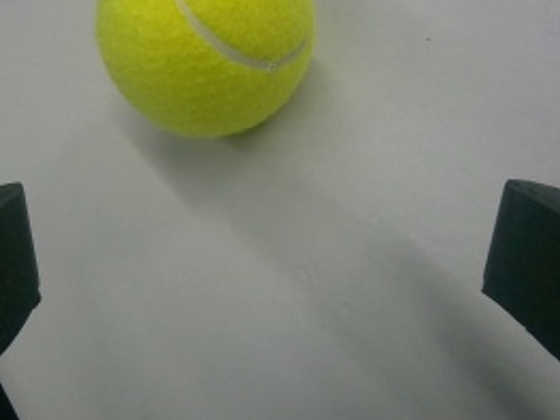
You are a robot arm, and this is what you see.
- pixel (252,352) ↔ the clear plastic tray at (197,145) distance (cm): No clear plastic tray visible.
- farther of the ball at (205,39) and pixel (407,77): pixel (407,77)
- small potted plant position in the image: Not in frame.
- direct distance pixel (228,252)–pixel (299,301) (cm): 2.8
